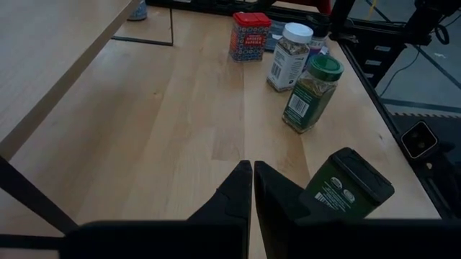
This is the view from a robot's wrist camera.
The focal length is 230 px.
**Check the length of the green-lidded jar seen at (315, 85). [millimeters] Reply in plain English.**
I make the green-lidded jar seen at (315, 85) about 111 millimeters.

**The green-lidded jar seen at (315, 85) width, in millimeters? Reply in plain English.**
Probably around 50 millimeters.

**Where along the depth axis is the green-lidded jar seen at (315, 85), counting from the camera, in millimeters? Reply in plain English.**
The depth is 297 millimeters.

**Kindly provide the distance between the white-capped jar seen at (292, 47) and the green-lidded jar seen at (315, 85). [millimeters] Reply in plain English.**
Best guess: 98 millimeters.

**Let me know the depth of the white-capped jar seen at (292, 47). [millimeters] Reply in plain English.**
Close to 361 millimeters.

